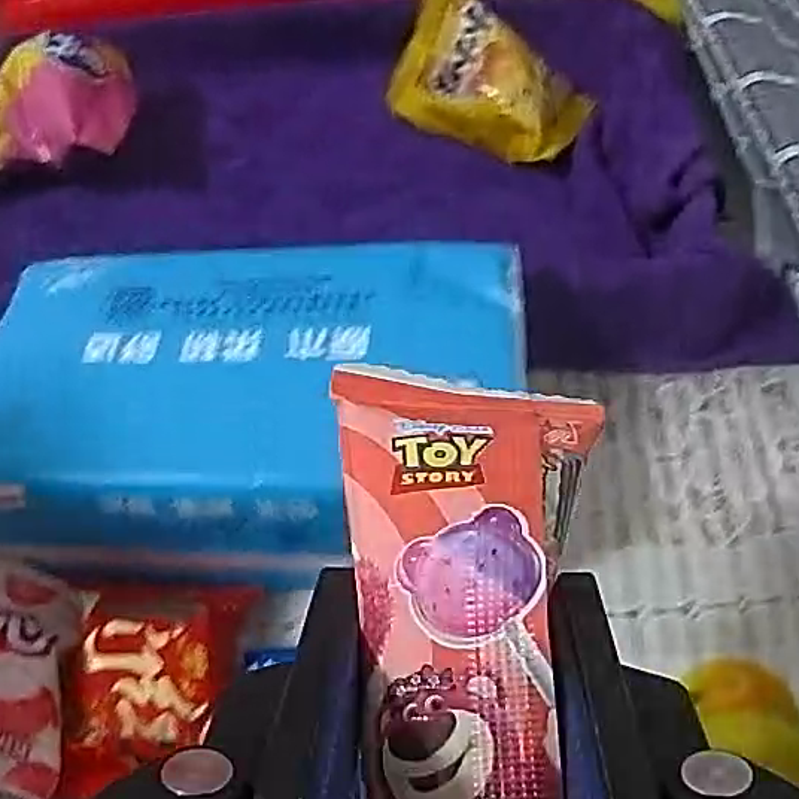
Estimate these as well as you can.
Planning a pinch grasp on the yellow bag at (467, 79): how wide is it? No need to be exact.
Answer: 5 cm
